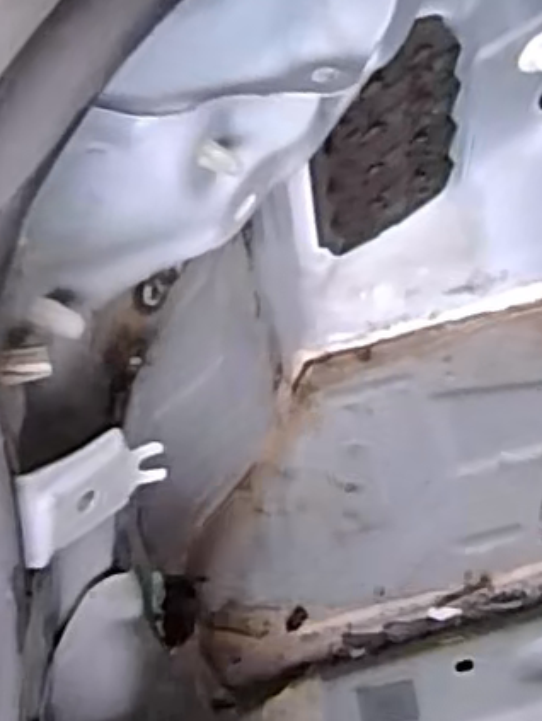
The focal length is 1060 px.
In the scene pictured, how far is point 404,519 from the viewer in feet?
2.27

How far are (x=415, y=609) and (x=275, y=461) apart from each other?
0.14 meters

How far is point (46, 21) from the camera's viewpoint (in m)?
0.21

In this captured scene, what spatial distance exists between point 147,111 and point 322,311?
0.43 meters

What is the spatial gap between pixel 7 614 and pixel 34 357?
0.09m

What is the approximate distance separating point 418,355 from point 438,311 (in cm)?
3.4

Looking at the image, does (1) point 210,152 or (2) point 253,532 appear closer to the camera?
(1) point 210,152

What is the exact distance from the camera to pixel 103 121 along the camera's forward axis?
31.1cm

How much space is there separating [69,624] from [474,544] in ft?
1.06

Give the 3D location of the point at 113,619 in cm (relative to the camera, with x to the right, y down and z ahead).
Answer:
(-6.7, 11.0, 44.6)

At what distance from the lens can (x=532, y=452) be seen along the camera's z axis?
0.70 metres

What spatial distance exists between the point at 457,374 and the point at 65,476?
444 millimetres

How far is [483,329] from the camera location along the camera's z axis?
2.454 feet

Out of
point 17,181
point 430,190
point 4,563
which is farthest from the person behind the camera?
point 430,190

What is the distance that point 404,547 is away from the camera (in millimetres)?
682

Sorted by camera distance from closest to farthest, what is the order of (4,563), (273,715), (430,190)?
(4,563) → (273,715) → (430,190)

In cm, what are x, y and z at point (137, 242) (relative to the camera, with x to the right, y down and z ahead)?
(-4.2, -3.7, 35.1)

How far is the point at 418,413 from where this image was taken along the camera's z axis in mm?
724

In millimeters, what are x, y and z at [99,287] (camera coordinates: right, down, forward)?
(-57, -24, 366)

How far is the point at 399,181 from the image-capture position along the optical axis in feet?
2.14

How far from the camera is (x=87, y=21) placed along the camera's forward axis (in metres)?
0.21

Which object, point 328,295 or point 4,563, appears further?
point 328,295

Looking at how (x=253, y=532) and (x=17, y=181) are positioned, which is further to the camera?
(x=253, y=532)
